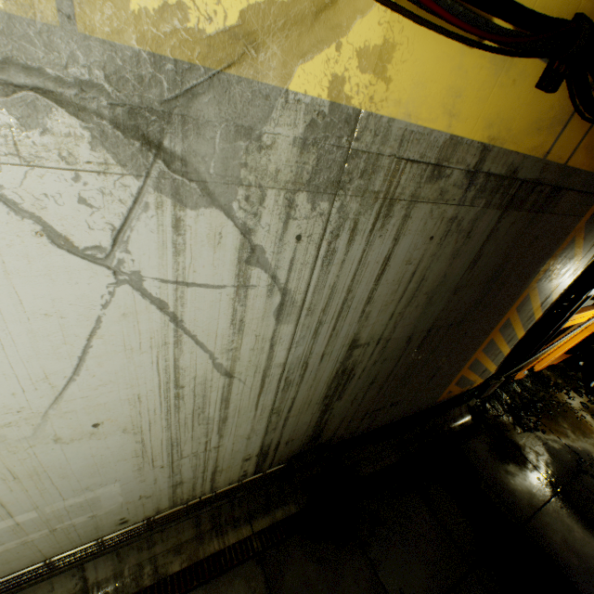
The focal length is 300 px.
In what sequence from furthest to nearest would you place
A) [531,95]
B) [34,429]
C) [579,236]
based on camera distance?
1. [579,236]
2. [531,95]
3. [34,429]

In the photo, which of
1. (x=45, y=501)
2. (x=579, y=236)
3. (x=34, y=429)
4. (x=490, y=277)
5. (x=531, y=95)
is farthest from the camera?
(x=579, y=236)

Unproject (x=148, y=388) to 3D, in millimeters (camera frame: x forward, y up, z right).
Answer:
(2238, -689, -1123)

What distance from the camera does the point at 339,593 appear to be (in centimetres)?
406

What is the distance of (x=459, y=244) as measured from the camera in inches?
115

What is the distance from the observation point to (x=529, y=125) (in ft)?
7.72

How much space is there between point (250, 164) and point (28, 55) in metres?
0.89

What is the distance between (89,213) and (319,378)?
2613mm

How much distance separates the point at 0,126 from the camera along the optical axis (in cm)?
110

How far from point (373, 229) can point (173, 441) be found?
2.62 meters

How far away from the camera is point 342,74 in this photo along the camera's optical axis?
151 centimetres

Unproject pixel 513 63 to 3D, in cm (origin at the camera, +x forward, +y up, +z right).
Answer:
(193, 152, 141)

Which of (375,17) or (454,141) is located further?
(454,141)

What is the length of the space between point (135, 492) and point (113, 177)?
3.16 metres

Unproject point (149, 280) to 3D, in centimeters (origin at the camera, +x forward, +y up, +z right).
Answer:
(173, 9, -86)

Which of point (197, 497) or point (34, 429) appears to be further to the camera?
point (197, 497)

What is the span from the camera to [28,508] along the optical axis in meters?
2.46

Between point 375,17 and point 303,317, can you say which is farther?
point 303,317

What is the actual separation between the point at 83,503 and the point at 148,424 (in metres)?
1.16

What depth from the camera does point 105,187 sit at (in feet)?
4.46

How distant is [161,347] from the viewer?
2059mm

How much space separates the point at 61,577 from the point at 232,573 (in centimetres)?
198

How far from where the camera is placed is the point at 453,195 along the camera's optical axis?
2449 mm
